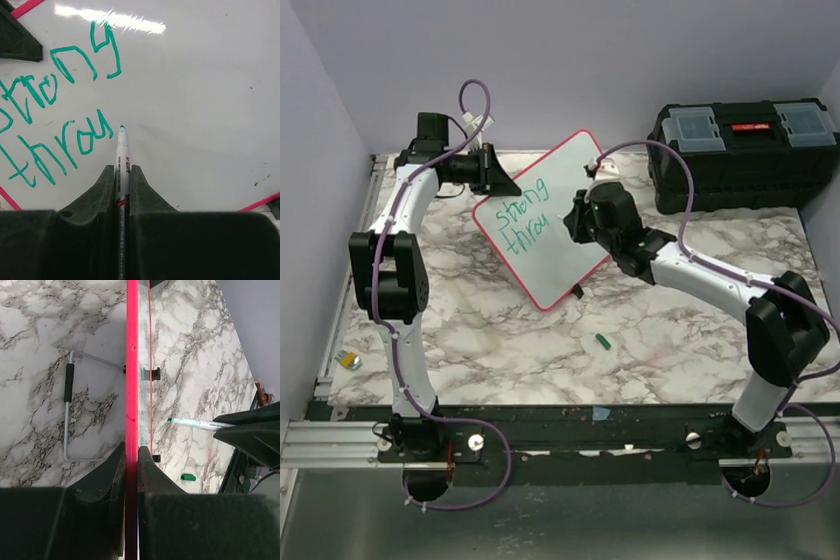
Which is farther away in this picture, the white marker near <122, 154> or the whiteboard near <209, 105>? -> the whiteboard
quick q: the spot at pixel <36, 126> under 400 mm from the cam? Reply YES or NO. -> YES
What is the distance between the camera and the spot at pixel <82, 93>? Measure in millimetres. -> 198 mm
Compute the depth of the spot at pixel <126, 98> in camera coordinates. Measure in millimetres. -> 202 mm
